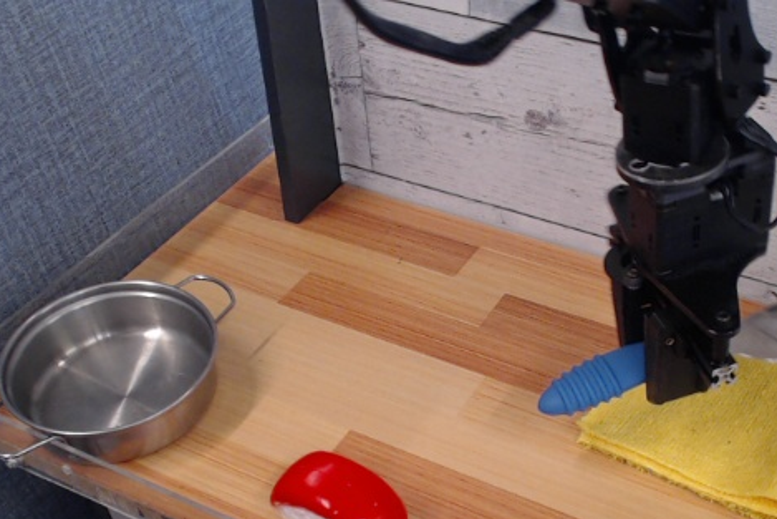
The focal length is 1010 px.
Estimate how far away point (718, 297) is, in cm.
36.8
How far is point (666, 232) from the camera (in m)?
0.37
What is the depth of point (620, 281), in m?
0.41
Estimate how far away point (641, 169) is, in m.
0.35
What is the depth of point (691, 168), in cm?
34.8
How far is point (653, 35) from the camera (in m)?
0.35
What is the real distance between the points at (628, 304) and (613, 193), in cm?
4.7
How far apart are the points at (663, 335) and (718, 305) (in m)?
0.03
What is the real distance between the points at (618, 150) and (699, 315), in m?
0.07
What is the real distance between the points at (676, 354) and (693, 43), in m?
0.11
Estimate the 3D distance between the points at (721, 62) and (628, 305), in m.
0.13
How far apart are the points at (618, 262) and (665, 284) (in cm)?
4.2
